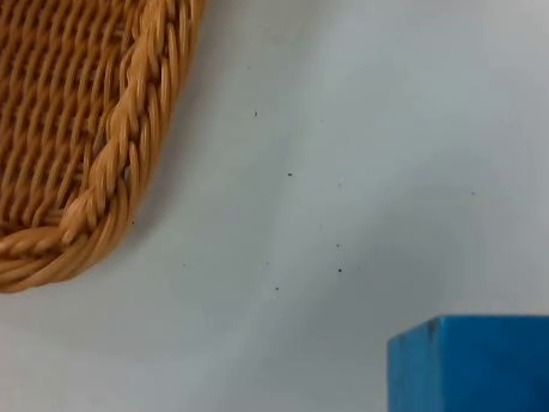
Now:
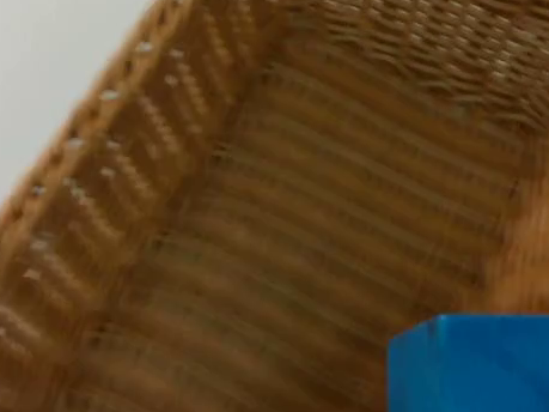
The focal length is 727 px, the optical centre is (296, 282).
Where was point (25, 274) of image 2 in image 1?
out of view
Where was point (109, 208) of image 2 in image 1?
out of view
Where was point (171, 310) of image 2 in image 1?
out of view
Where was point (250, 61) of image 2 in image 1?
out of view
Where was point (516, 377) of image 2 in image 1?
moved
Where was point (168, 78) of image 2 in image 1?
out of view
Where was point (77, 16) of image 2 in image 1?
out of view
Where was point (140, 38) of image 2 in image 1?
out of view
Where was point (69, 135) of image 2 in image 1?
out of view
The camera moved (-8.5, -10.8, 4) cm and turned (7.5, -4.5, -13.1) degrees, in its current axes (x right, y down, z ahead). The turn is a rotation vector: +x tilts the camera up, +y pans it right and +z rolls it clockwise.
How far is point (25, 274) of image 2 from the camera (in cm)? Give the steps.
In image 1: out of view, so can't triangulate
Estimated depth ≈ 24.3 cm
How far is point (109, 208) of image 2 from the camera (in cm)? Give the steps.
In image 1: out of view, so can't triangulate
Estimated depth ≈ 27.6 cm
